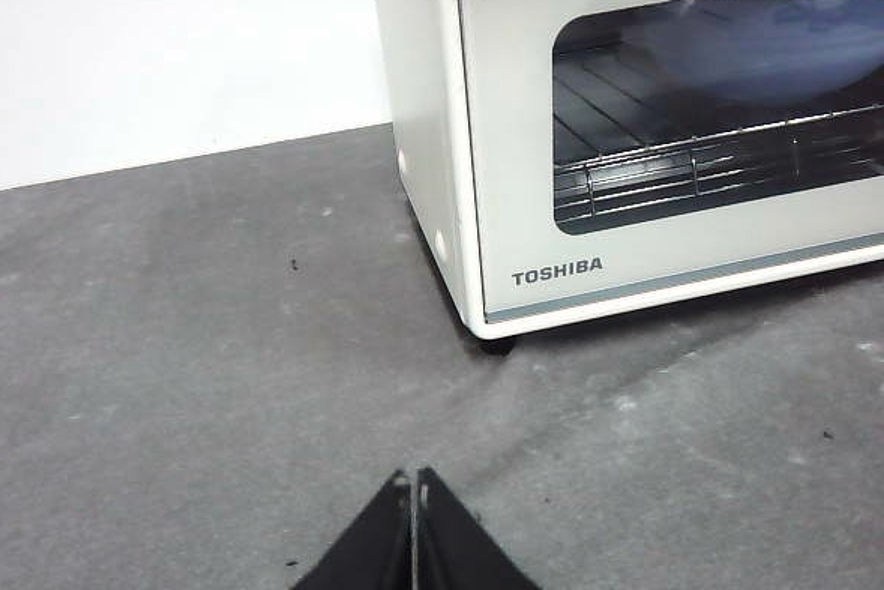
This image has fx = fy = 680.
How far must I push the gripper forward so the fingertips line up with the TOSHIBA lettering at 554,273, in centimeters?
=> About 18.1 centimeters along the axis.
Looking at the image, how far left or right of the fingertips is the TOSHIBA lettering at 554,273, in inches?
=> Approximately 2.5 inches right.
